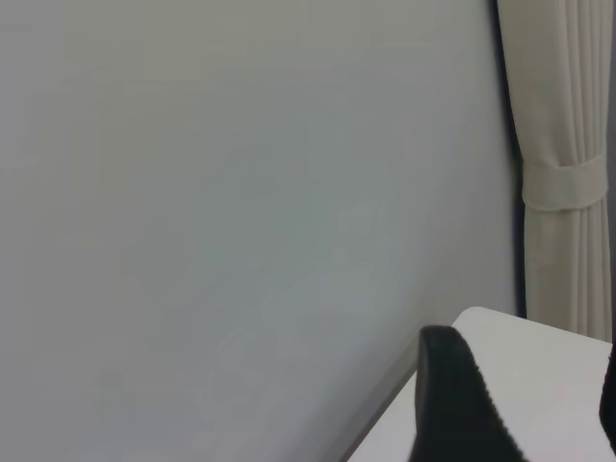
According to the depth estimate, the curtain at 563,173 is 48 inches from the camera.
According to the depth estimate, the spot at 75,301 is 18 inches from the camera.
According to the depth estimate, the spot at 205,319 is 22 inches from the camera.
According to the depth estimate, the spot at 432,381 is 4 inches from the camera.
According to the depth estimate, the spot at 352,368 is 32 inches from the camera.
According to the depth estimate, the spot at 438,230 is 39 inches from the camera.
